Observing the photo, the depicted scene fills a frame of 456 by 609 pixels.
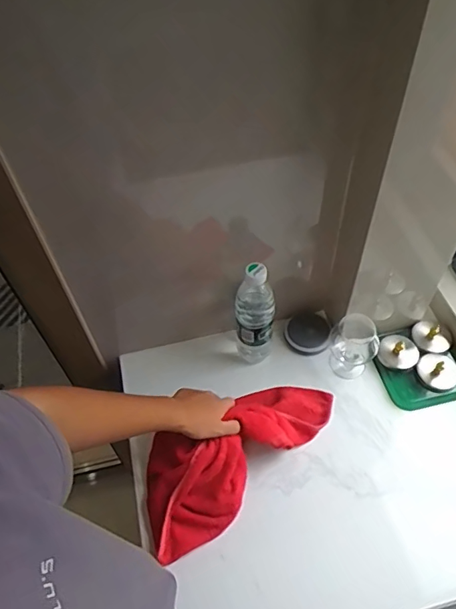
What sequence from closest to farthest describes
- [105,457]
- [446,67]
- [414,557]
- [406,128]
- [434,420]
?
[446,67] → [406,128] → [414,557] → [434,420] → [105,457]

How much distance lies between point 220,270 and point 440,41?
484mm

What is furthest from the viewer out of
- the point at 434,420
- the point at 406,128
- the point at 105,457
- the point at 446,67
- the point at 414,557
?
the point at 105,457

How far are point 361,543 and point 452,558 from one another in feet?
0.41

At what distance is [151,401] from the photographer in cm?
64.8

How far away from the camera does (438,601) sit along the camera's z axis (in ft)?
2.13

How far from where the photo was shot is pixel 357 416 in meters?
0.81

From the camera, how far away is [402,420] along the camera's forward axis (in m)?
0.80

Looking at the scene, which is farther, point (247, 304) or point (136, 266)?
point (136, 266)

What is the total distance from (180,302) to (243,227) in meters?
0.19

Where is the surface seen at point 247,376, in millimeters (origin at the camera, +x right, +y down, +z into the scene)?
(36, 130, 868)

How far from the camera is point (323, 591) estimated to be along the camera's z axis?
66.3 centimetres

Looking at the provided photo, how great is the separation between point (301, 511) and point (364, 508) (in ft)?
0.31

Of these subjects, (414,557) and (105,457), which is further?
(105,457)

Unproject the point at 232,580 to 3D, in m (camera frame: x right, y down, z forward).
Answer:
(0.006, 0.391, 0.680)

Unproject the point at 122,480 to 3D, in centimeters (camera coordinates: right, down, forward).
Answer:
(-34.4, 57.2, 155.7)

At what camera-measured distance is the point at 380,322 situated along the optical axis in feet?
2.98

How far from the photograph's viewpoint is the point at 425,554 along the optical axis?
2.250 ft

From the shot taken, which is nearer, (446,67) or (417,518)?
(446,67)

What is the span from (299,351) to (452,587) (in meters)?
0.42

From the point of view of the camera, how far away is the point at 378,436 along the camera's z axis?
0.79 m

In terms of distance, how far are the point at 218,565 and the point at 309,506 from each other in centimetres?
15.6

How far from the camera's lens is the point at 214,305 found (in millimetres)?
892
